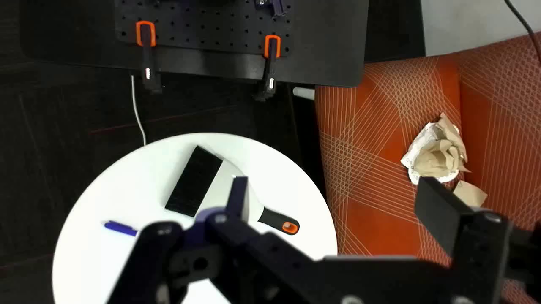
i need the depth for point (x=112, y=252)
The camera is 62.7 cm from point (x=112, y=252).
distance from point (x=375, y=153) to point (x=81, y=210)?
Straight line: 87.8 cm.
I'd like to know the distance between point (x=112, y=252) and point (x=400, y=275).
That's roughly 66.9 cm.
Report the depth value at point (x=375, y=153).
It's about 108.0 cm away.
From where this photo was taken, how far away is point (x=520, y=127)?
91.9 cm from the camera.
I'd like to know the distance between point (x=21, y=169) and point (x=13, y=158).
That's roughly 5.1 cm.
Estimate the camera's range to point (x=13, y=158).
It's about 121.1 cm away.
